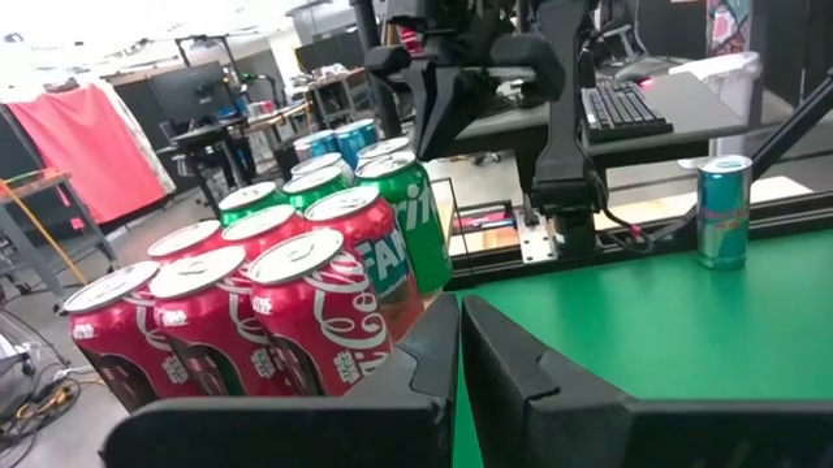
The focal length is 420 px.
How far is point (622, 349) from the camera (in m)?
0.459
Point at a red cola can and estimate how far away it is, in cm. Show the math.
Pixel: (314, 298)
Edges: (271, 341), (371, 286)
Size in the image = √((371 - 271)² + (341 - 286)²) = 114 px
Real size ≈ 5.9 cm
Depth = focal length × real size / size in the image = 420 × 5.9 / 114 = 21.7 cm
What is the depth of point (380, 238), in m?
0.277
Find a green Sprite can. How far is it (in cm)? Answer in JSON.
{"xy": [392, 173], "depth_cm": 33.1}
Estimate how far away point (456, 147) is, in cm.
98.4
